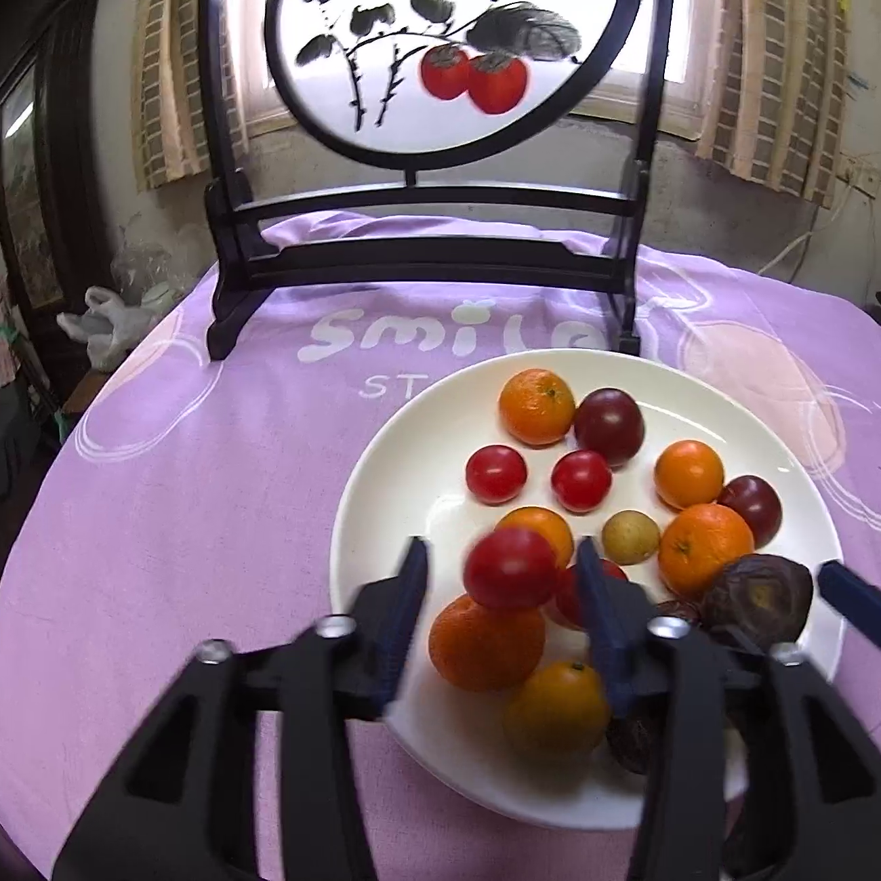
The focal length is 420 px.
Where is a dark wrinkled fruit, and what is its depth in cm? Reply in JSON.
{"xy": [760, 594], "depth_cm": 12.2}
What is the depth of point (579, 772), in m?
0.119
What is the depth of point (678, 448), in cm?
19.9
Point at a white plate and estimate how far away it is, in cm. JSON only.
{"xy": [406, 484], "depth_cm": 20.4}
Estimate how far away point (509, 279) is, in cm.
31.9
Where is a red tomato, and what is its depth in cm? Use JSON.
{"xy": [579, 475], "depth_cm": 19.6}
